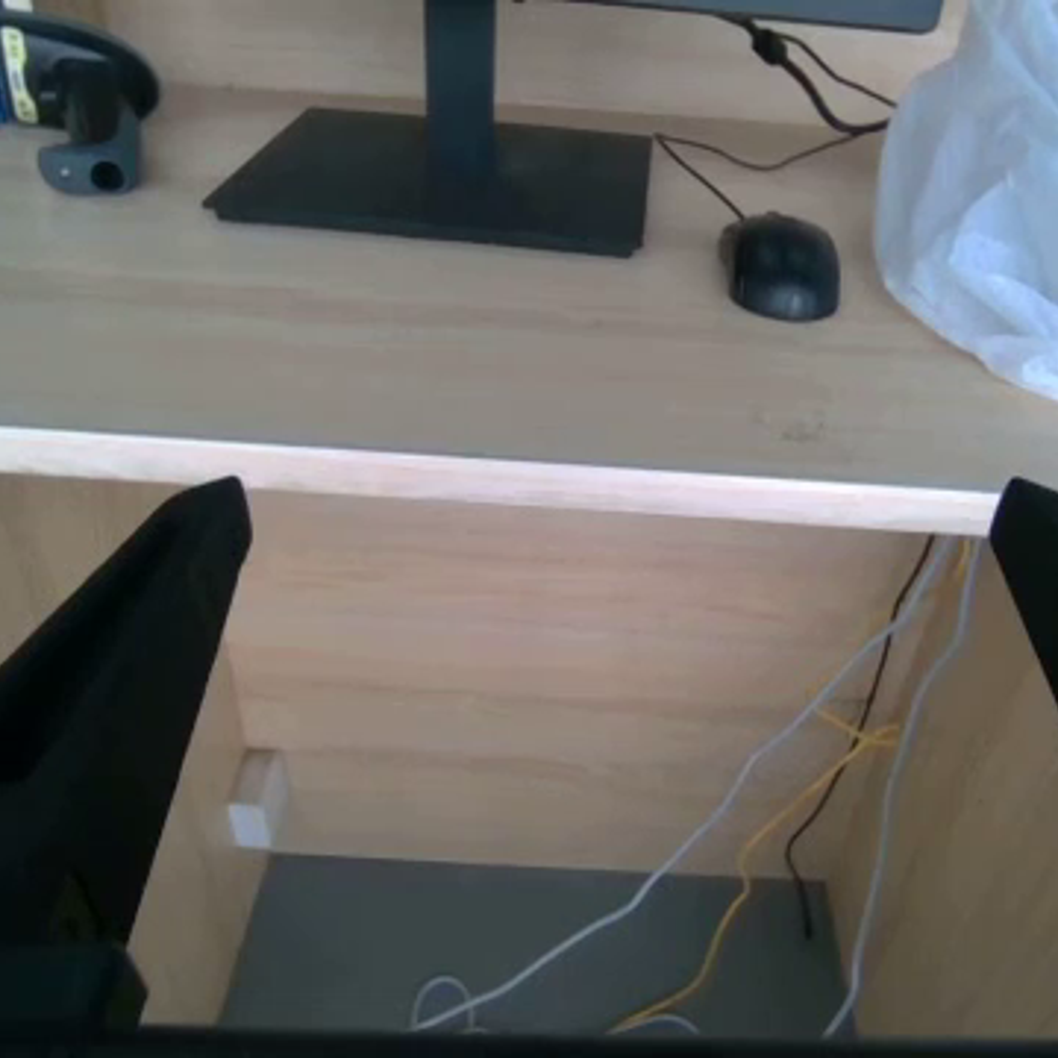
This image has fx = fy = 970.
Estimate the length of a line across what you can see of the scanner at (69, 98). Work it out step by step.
Actual span ≈ 9.2 cm
Opposite edges: (14, 113), (156, 77)
Span in the image = √((156 - 14)² + (113 - 77)²) = 146 px
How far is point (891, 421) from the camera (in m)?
0.375
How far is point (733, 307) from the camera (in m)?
0.457
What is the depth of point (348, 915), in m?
1.208
